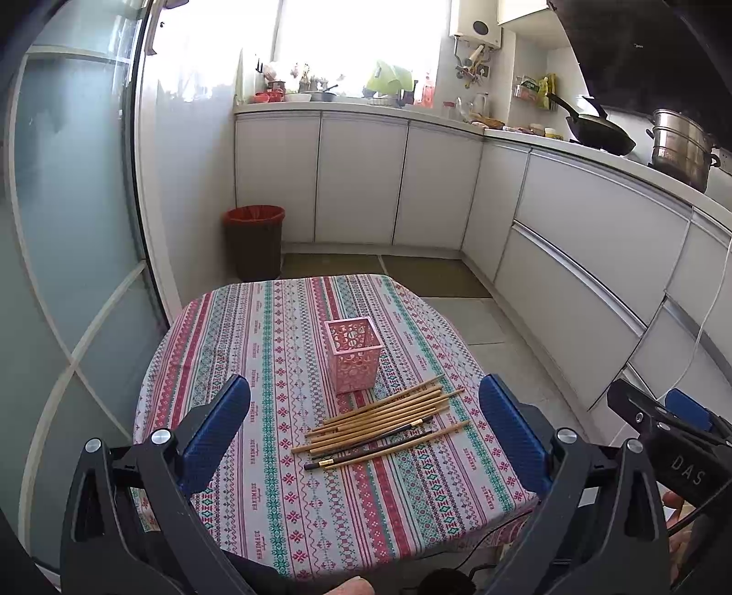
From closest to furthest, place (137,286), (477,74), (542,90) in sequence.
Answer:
(137,286) → (542,90) → (477,74)

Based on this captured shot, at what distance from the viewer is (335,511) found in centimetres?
28.1

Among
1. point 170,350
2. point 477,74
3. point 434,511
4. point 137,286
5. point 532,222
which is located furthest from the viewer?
point 477,74

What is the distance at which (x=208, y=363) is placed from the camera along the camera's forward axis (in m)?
0.459

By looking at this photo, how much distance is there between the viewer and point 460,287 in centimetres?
131.3

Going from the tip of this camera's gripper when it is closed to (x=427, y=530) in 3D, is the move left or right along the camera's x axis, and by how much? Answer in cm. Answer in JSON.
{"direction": "right", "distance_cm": 7.7}

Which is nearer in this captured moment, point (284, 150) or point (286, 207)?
point (284, 150)

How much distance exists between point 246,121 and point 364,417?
1253mm

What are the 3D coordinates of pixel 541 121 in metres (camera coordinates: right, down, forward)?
(1.089, -1.103, 1.235)

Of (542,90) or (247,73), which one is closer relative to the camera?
(247,73)

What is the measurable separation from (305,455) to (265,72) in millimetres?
1854

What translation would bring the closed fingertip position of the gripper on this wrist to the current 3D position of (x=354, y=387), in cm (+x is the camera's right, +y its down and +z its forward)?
(-1.8, 11.0, 32.1)

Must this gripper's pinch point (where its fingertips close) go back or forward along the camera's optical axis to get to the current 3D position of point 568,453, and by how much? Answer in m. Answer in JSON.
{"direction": "back", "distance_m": 0.075}

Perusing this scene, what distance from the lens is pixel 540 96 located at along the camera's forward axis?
1.096 metres

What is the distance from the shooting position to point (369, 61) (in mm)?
1330

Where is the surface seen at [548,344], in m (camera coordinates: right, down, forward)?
(0.643, 0.159, 0.837)

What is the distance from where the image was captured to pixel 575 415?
68.0 centimetres

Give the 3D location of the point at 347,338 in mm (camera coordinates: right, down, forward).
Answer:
(-30, 64, 462)

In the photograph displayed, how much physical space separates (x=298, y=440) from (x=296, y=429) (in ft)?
0.066

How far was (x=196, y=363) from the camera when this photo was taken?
0.451 metres

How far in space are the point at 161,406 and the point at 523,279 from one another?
117.2 centimetres

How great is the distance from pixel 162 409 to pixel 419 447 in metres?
0.416

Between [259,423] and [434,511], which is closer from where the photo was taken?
[434,511]

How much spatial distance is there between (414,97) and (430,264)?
1090mm

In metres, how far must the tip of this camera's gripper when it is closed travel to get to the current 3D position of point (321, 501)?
0.279

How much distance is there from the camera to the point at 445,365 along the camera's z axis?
521 millimetres

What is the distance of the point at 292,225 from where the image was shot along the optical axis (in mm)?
1321
